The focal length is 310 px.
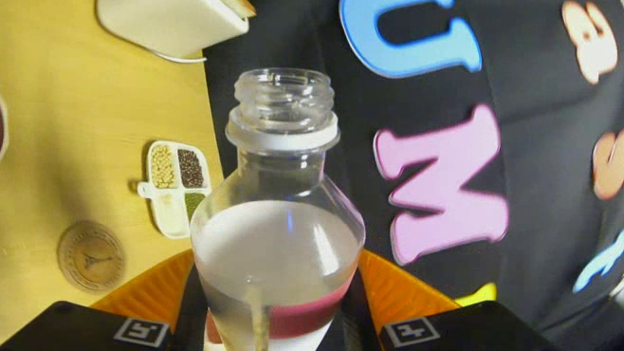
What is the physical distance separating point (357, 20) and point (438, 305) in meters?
0.690

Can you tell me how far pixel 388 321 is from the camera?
0.089 m

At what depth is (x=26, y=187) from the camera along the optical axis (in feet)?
0.658

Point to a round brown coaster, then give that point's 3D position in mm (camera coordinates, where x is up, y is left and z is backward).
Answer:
[92, 256], at (-113, 226, -262)

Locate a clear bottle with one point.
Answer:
(277, 242)

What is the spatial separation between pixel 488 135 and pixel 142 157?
684 mm

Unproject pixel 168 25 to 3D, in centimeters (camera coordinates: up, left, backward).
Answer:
(24.1, 20.5, -35.9)

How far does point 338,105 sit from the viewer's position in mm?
655

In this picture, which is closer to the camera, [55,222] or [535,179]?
[55,222]

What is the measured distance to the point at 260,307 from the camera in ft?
0.311

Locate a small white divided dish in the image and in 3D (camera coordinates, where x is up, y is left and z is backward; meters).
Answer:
[176,187], at (-0.024, 0.188, -0.409)

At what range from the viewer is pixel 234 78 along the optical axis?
26.38 inches

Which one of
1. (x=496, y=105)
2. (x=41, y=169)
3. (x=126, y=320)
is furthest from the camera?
(x=496, y=105)

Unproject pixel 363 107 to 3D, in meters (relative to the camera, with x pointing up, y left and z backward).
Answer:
(0.164, -0.113, -0.649)

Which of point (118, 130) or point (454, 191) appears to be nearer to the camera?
point (118, 130)

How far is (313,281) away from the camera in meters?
0.093

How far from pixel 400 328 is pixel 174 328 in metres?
0.066

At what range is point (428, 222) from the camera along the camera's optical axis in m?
0.677

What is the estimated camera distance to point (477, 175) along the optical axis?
0.644 meters

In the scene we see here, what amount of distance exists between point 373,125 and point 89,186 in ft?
1.798
